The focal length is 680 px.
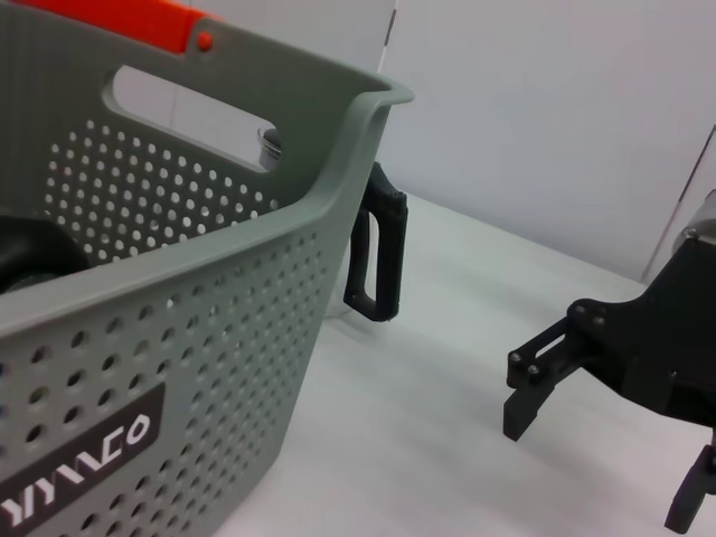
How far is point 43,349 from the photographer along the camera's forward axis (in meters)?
0.14

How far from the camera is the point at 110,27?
0.35 metres

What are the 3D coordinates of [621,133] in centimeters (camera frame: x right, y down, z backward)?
(30.4, -15.7, -77.4)

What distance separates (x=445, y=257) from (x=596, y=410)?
24.3cm

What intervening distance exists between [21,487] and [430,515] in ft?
0.74

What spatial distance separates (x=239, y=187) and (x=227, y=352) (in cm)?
14.6

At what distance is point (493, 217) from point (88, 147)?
0.58 meters

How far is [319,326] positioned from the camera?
0.990 ft

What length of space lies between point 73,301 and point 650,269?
2.563ft

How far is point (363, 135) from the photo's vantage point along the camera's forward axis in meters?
0.23

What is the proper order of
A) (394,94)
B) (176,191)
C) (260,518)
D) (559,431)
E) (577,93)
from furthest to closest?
(577,93), (559,431), (176,191), (260,518), (394,94)

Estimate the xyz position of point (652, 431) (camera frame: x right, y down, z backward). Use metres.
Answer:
(0.209, 0.110, -0.478)

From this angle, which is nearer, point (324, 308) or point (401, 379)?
point (324, 308)

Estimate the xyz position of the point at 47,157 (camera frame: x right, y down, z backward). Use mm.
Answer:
(-169, -65, -384)

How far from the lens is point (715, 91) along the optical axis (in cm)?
73.0

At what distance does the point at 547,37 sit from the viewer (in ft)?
2.52

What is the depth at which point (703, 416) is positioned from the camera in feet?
0.97

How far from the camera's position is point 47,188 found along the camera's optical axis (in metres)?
0.39

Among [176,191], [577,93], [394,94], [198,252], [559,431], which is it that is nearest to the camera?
[198,252]

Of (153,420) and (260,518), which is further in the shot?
(260,518)

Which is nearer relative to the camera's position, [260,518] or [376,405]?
[260,518]

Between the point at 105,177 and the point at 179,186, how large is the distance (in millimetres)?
47

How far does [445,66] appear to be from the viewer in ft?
2.68
